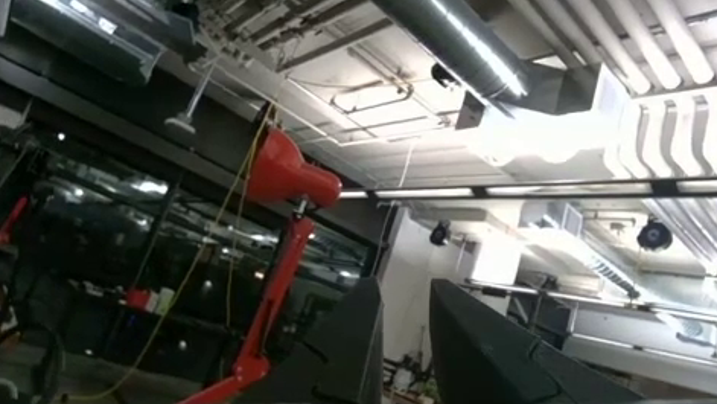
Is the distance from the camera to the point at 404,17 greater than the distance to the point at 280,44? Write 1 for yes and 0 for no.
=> 0
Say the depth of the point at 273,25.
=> 3.63 meters.
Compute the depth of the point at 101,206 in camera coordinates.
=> 4.36 meters.
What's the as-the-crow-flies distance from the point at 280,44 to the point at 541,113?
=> 2.14 meters.
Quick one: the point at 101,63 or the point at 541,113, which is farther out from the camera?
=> The point at 101,63.
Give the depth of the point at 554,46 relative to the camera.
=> 2.57 meters.
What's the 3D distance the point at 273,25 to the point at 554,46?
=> 2.01 meters.
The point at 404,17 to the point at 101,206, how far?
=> 3.37 meters.
